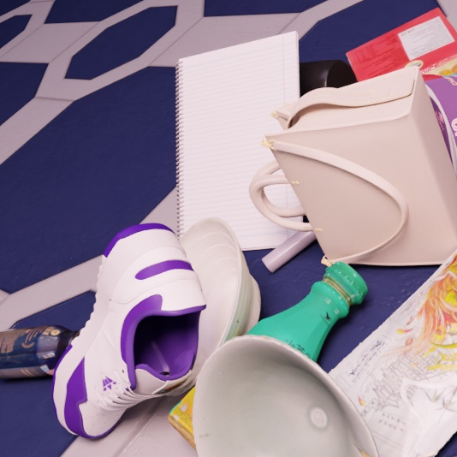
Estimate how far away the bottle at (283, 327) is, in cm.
70.5
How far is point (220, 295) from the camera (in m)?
0.743
